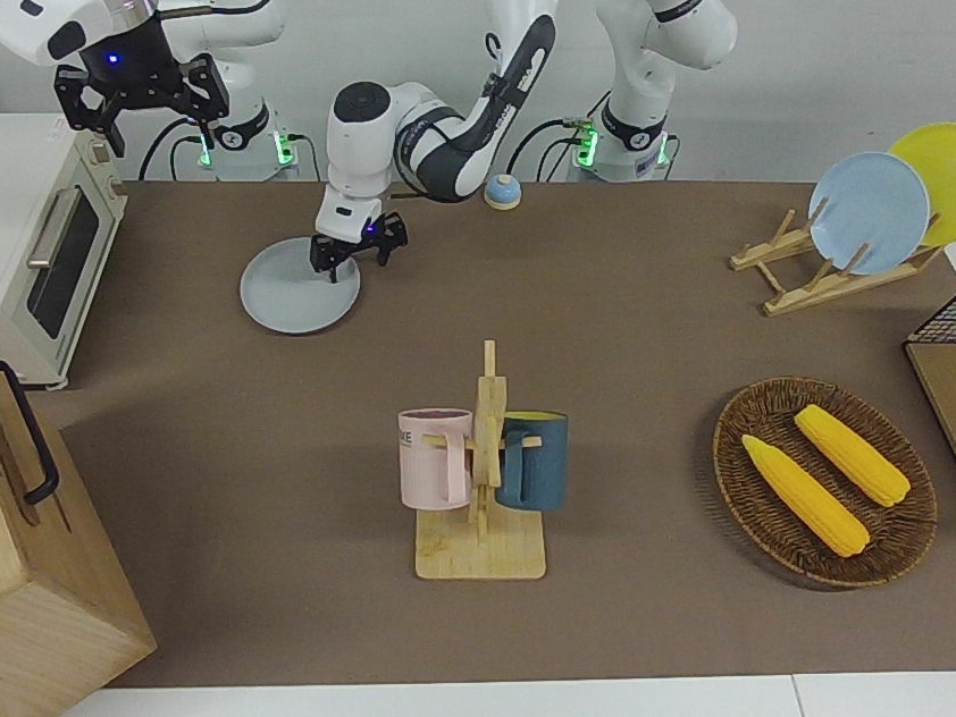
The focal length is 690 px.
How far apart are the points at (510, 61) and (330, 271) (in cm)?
43.3
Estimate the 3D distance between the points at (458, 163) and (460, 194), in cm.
5.0
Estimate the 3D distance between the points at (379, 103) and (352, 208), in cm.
15.4
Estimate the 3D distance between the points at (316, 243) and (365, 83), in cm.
26.5
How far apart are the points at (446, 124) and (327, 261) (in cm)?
31.0
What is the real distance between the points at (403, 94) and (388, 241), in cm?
28.0
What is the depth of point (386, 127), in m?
0.861
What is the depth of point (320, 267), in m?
1.062
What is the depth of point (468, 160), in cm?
87.7
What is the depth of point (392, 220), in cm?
107.4
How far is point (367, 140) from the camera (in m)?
0.856
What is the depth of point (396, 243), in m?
1.107
